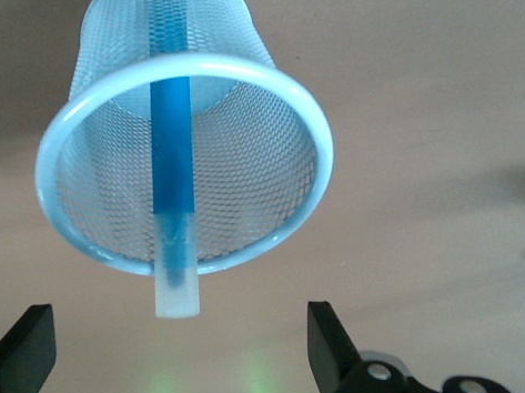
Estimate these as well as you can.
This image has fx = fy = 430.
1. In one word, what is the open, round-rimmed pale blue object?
Container
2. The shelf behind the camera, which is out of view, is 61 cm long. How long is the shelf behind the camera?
61 cm
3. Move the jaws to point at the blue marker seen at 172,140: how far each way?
left by 0.2cm, up by 6.6cm
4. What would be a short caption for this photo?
Gripper near a light blue mesh holder
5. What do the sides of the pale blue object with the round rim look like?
They are a fine mesh full of small holes.
